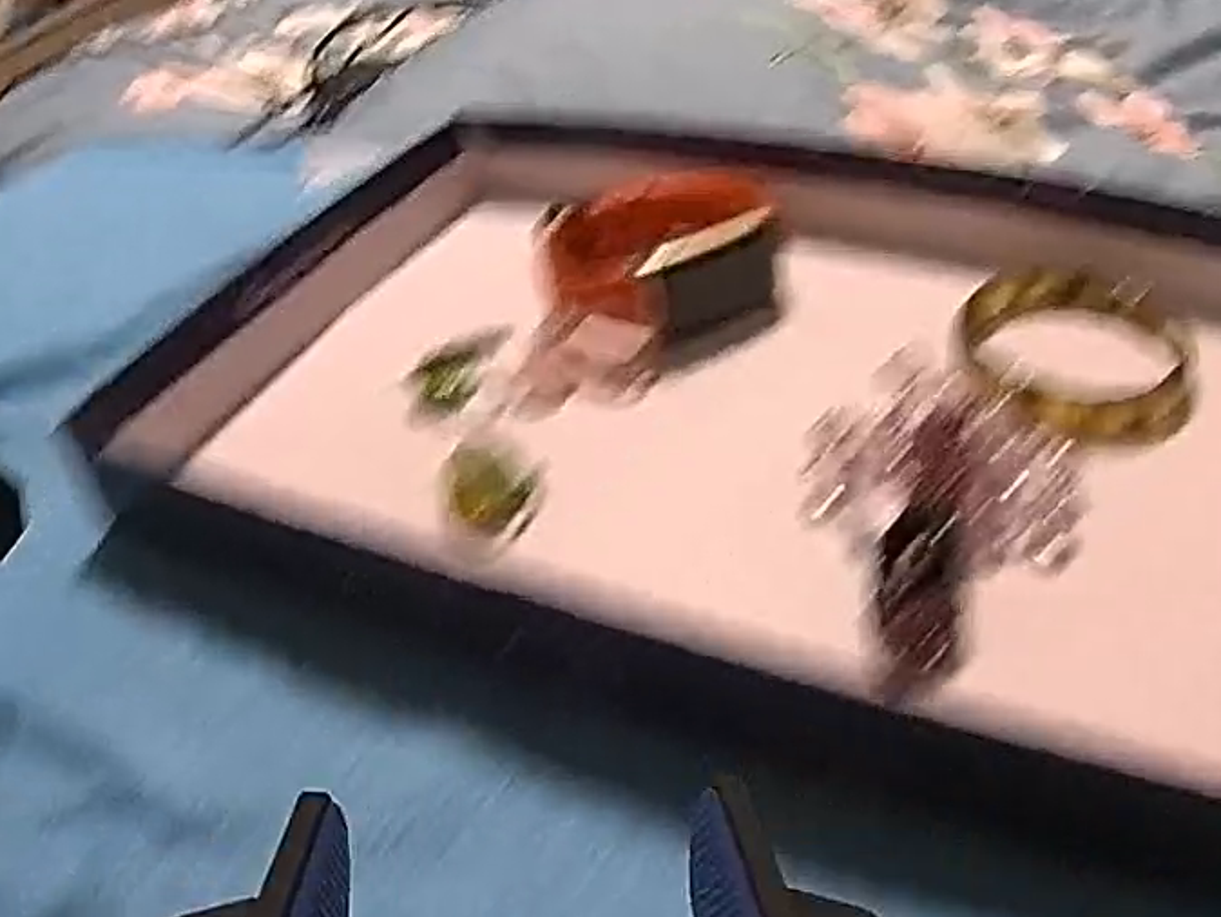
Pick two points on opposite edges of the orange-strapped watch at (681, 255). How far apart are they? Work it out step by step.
True span ≈ 6.3 cm
Opposite edges: (545, 285), (779, 235)
Apparent span = √((779 - 545)² + (285 - 235)²) = 239 px
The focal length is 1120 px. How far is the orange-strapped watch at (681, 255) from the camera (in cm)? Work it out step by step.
Depth = focal length · true span / apparent span = 1120 · 6.3 / 239 = 29.5 cm
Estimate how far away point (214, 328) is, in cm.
29.0
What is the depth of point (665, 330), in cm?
27.7
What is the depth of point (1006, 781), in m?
0.154
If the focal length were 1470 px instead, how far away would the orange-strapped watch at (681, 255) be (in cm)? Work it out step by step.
Depth = focal length · true span / apparent span = 1470 · 6.3 / 239 = 38.7 cm
